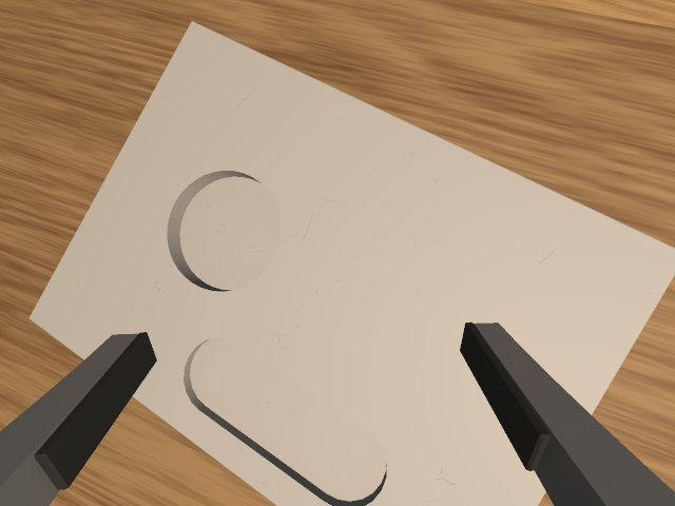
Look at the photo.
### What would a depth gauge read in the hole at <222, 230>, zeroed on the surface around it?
about 0.8 cm

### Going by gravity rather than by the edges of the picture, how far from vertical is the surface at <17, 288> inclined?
about 90°

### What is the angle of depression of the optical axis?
about 81°

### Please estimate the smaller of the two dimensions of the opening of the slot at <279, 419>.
about 2.9 cm

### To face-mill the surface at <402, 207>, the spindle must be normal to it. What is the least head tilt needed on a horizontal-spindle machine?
about 90°

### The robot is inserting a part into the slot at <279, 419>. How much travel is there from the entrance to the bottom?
about 0.4 cm

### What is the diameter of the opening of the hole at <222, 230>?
about 4.7 cm

